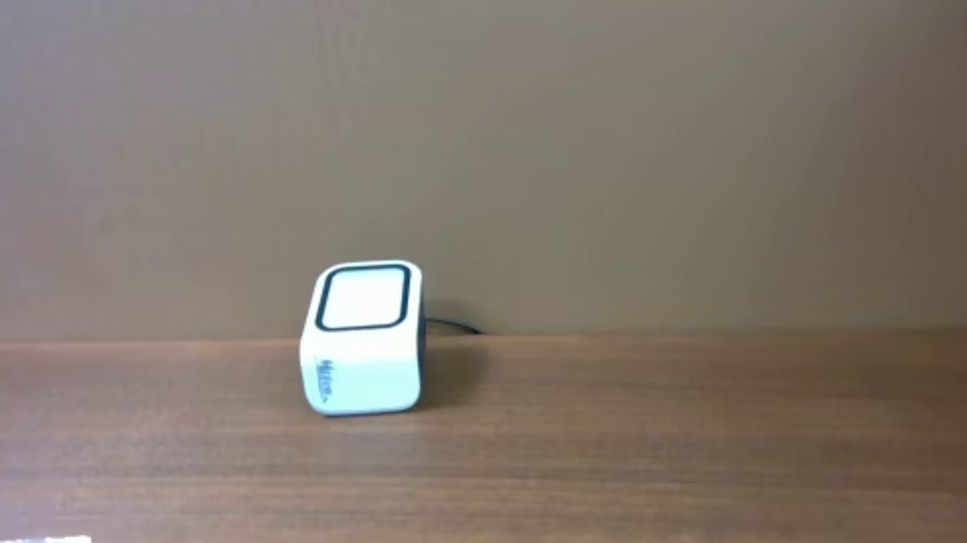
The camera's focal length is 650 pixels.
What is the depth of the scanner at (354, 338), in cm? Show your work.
Physical span ≈ 9.5 cm
Edge pixels: (301, 338), (424, 338)
Span in the image = 424 - 301 = 123 px
Depth = focal length * physical span / span in the image = 650 * 9.5 / 123 = 50.2 cm
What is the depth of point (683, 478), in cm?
42.4
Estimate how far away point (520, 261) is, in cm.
61.2
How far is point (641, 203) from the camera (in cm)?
58.2
